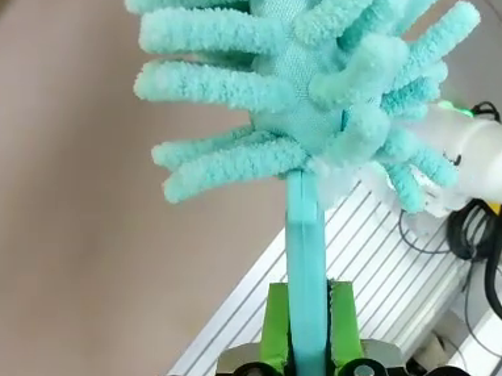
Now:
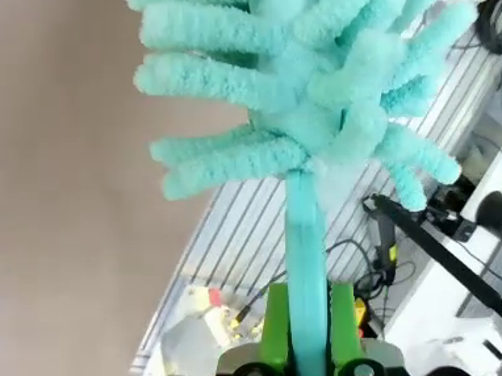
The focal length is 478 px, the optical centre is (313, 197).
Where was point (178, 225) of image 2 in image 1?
out of view
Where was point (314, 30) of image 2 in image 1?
moved
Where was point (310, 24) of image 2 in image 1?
moved
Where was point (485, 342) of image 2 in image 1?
out of view
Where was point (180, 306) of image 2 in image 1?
out of view
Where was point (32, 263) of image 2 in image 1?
out of view
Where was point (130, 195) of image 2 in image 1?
[97, 344]
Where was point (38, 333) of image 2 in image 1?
out of view
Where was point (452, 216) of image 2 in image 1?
out of view
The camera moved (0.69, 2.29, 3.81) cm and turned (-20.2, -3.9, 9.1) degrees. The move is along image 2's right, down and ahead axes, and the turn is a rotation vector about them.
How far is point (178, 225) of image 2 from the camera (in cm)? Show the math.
Match in image 1: out of view, so can't triangulate
Estimated depth ~ 58.0 cm
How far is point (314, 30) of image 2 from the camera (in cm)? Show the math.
Match in image 1: it moved, so can't triangulate
Estimated depth ~ 10.6 cm
